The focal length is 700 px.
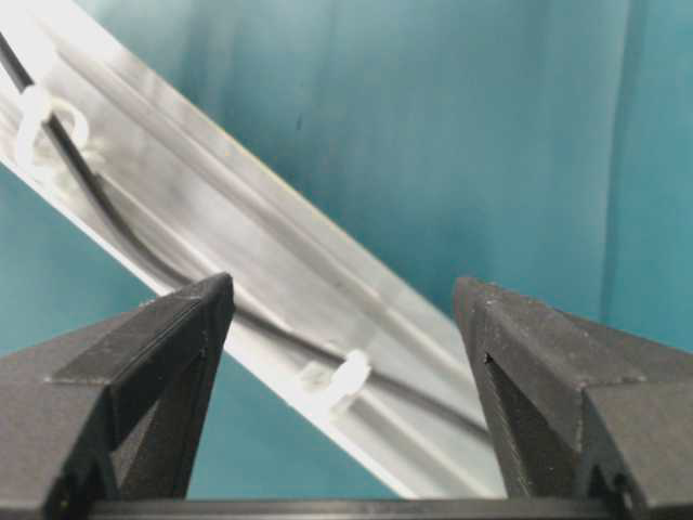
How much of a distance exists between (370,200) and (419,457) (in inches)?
4.11

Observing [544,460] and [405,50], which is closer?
[544,460]

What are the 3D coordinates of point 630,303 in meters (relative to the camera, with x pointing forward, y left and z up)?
(0.302, -0.123, -0.014)

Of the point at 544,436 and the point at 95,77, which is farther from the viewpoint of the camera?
the point at 95,77

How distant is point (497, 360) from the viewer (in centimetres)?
13.1

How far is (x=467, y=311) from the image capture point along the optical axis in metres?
0.150

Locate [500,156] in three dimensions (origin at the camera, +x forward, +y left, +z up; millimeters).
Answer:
(302, -68, 49)

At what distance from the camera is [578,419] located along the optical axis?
97 millimetres

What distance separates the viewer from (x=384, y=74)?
0.298 m

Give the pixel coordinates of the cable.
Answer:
(103, 206)

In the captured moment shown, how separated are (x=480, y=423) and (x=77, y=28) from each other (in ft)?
0.665

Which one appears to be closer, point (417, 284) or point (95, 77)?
point (95, 77)

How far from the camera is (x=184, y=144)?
25.3 cm

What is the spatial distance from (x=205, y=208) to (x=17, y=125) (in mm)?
71

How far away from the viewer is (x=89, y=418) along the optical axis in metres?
0.084

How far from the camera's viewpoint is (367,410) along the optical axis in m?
0.251

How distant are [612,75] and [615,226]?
0.226ft

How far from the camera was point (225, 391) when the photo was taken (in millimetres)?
272
